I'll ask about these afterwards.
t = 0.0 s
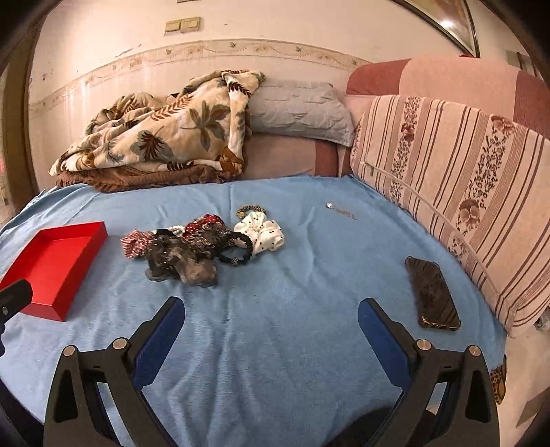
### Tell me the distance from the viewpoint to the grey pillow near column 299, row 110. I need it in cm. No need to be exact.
60

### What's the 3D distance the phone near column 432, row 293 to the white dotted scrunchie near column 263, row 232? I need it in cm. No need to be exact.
30

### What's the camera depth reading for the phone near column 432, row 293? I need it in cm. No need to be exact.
26

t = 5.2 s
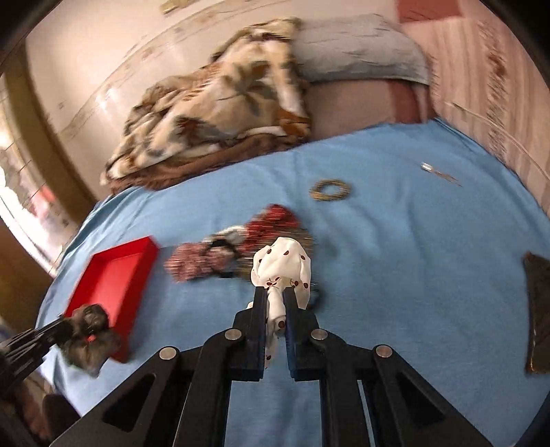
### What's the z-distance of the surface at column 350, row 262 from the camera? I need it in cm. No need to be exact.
23

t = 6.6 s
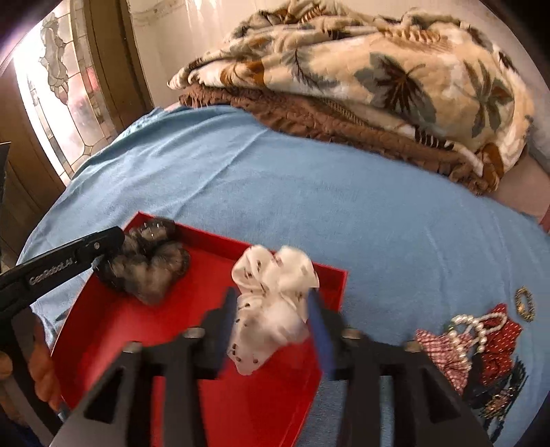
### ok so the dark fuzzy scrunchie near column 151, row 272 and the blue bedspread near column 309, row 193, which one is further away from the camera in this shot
blue bedspread

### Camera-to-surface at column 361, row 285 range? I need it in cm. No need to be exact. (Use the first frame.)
29

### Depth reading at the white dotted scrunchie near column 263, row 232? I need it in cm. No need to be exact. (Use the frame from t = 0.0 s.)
34

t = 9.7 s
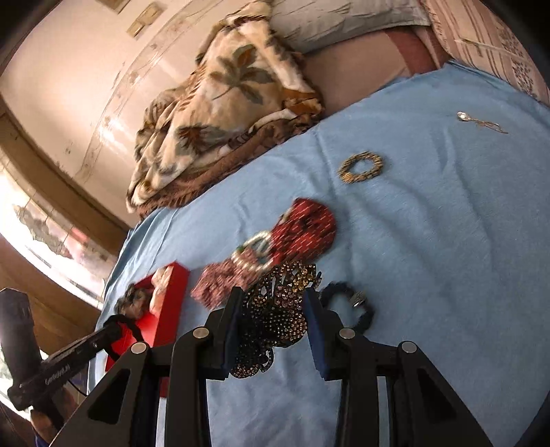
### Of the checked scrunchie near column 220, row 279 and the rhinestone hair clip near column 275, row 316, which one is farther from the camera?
checked scrunchie

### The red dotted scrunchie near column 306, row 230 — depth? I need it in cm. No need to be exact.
22

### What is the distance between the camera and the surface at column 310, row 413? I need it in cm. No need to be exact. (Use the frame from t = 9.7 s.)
13

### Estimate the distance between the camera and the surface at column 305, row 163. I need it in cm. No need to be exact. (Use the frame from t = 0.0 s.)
70

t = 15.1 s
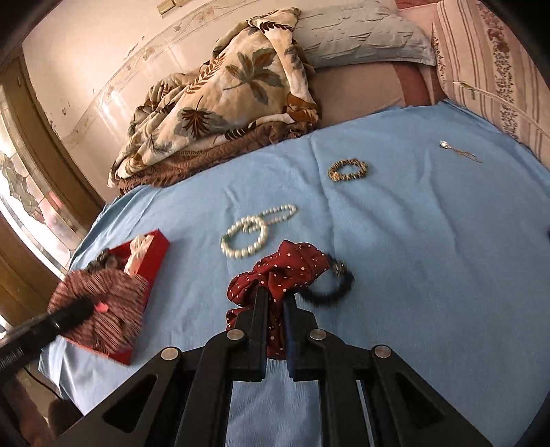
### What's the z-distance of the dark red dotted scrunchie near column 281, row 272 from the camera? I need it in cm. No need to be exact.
12

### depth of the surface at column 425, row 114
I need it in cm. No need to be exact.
34

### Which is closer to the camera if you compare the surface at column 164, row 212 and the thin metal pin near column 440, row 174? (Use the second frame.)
thin metal pin near column 440, row 174

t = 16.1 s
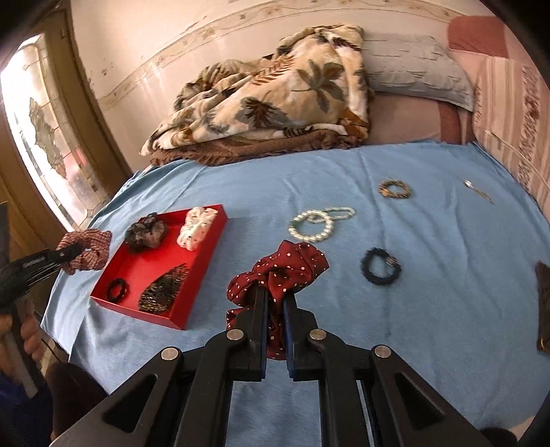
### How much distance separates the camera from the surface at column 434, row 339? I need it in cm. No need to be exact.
16

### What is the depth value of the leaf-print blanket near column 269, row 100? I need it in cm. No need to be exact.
48

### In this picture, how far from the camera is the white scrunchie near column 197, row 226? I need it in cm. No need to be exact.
34

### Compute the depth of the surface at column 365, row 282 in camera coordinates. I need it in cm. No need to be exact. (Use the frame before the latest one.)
18

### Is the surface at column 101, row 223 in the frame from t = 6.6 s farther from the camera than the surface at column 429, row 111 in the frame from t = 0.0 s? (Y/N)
N.

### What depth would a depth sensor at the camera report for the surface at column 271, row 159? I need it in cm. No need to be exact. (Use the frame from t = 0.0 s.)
68

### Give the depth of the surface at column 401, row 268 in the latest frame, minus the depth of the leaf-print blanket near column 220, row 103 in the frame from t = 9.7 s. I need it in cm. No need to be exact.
-15

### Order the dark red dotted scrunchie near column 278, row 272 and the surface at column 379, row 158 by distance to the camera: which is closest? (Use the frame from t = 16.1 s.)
dark red dotted scrunchie near column 278, row 272

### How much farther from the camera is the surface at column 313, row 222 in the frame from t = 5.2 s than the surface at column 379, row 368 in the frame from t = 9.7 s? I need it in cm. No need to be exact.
24

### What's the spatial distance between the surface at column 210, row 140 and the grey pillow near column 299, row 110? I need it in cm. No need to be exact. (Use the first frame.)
30

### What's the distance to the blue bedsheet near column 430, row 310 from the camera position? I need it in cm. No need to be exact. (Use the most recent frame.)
18

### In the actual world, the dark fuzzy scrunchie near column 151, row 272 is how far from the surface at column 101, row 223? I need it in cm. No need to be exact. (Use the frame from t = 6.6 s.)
20

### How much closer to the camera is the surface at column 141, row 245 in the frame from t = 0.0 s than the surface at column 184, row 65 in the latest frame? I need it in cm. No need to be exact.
39

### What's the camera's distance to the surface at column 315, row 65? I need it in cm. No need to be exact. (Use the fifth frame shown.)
37

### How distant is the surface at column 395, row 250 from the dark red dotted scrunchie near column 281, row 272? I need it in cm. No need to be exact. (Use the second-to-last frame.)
13

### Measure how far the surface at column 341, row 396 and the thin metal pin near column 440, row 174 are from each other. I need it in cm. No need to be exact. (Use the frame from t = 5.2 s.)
39

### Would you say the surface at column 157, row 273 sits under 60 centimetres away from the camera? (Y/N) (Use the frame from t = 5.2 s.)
Y.

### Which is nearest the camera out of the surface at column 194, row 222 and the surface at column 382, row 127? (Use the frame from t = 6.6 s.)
surface at column 194, row 222

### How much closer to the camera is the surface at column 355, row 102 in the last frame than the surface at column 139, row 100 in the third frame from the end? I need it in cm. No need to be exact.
22

